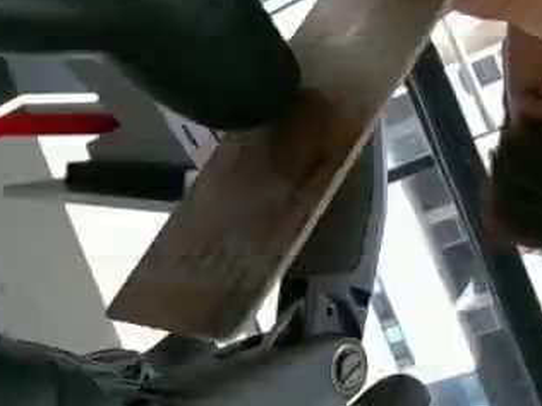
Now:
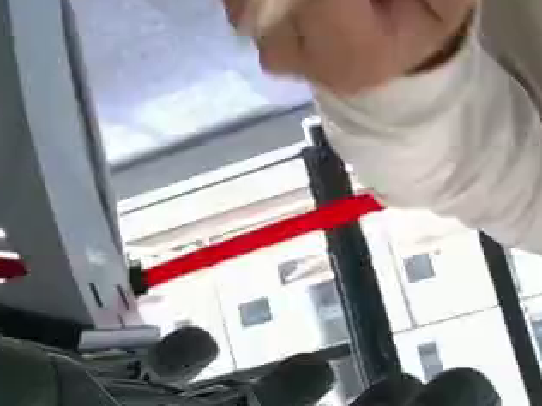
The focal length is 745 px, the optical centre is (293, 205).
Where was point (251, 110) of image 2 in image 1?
out of view
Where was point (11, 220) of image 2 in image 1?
[92, 76]
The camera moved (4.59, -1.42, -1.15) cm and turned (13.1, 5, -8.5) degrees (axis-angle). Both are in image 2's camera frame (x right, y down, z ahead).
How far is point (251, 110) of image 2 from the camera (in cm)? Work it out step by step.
Same point in image 1: out of view, so can't triangulate
Depth ~ 359.0 cm
